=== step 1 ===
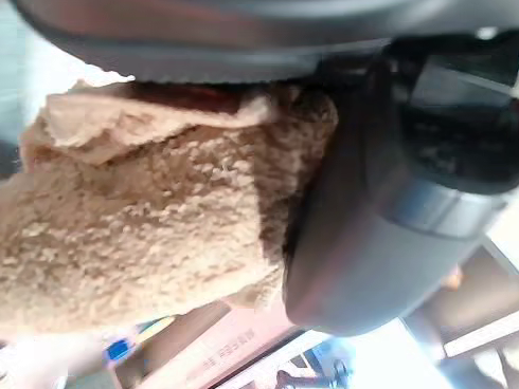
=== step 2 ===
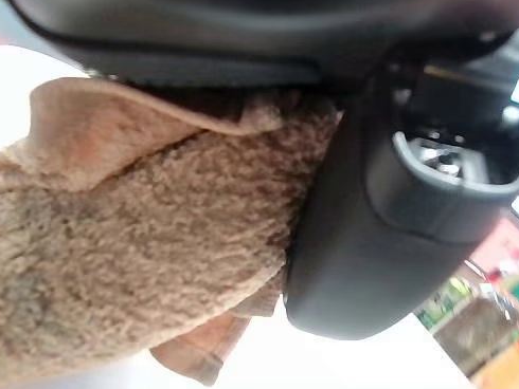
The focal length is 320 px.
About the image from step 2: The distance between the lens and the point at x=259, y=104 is 2.7 inches.
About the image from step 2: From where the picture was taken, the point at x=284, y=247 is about 3.2 inches away.
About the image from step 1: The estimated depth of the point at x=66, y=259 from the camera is 3.1 inches.
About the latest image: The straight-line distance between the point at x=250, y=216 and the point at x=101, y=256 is 1.8 inches.
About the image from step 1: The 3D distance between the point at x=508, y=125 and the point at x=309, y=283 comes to 2.2 inches.
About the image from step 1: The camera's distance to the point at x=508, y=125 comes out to 2.3 inches.
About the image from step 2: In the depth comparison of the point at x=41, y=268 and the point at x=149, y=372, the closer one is the point at x=41, y=268.
